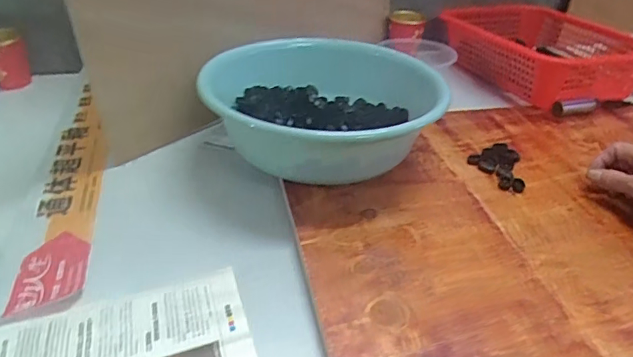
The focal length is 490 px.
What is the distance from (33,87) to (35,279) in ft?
1.57

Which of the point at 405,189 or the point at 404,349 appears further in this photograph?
the point at 405,189

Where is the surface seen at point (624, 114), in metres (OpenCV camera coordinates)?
(0.491, -0.102, 0.777)

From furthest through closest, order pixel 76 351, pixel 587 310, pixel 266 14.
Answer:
pixel 266 14 > pixel 587 310 > pixel 76 351

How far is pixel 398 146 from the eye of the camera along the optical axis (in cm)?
55.0

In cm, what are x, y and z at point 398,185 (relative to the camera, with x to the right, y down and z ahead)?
(9.9, 0.8, 59.1)

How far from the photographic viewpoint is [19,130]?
0.85 metres

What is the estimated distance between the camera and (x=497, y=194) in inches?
23.04

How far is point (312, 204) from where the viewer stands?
21.49 inches

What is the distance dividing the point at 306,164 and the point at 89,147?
12.96 inches

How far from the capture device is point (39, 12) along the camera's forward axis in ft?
2.44

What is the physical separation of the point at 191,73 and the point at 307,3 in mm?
209

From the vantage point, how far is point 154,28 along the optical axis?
59.0 centimetres

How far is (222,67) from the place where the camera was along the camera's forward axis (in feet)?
2.13

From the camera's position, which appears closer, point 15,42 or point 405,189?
point 405,189

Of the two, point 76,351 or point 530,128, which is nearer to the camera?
point 76,351

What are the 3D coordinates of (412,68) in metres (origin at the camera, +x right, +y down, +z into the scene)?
(0.130, -0.148, 0.658)

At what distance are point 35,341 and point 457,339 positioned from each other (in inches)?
13.78

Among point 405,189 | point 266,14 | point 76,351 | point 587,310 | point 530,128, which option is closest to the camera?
point 76,351

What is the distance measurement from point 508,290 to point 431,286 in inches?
2.86

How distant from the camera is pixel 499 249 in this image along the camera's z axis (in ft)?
1.66

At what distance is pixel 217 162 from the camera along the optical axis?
25.25 inches

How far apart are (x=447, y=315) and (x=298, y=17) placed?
50.5cm
